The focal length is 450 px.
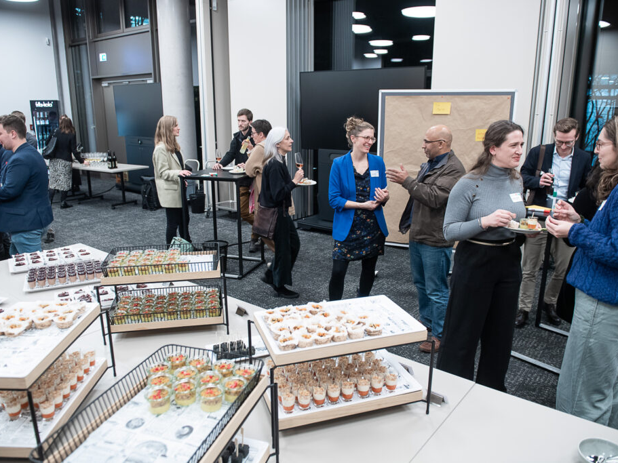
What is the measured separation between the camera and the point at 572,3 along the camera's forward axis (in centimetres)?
417

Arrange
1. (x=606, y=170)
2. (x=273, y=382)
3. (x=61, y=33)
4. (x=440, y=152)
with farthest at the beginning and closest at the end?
(x=61, y=33)
(x=440, y=152)
(x=606, y=170)
(x=273, y=382)

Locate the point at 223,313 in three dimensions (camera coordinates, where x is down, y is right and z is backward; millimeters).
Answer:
(395, -411, -2143)

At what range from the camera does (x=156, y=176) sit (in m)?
4.32

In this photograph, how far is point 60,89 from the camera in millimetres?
10086

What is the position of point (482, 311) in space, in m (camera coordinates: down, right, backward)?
(0.38, 0.82, -2.11)

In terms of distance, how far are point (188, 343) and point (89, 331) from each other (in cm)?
49

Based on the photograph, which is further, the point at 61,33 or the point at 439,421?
the point at 61,33

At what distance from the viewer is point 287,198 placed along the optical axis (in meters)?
3.64

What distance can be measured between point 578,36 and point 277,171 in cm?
343

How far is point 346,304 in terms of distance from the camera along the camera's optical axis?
1676 millimetres

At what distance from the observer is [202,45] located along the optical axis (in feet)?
20.4

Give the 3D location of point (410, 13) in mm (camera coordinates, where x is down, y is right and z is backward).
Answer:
(-2809, 1309, -5720)

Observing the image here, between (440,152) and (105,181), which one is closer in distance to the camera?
(440,152)

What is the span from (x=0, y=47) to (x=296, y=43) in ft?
22.8

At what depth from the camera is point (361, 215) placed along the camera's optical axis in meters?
2.99

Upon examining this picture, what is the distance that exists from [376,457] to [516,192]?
4.60 ft

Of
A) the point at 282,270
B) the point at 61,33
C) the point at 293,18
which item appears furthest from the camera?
the point at 61,33

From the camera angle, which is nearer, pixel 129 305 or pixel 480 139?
pixel 129 305

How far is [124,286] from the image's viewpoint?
2390 mm

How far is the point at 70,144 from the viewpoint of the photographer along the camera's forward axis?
24.2 feet

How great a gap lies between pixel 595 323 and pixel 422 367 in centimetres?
72

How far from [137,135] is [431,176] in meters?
7.15
